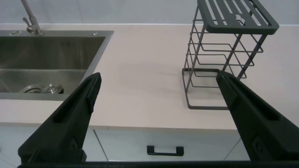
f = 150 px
1. How much farther from the camera is the spot at [115, 50] than the drawer handle seen at [164, 154], in centimeters? Just the number.
15.9
2. How far away does the spot at [148, 85] sit from the point where this was shot, in centimeters? Just the number.
42.1
3. What's the range from the camera to the spot at [37, 44], in centimeters? Just the number.
68.3
4. What's the depth to the spot at [214, 60], in centimeters? Just the number.
50.8
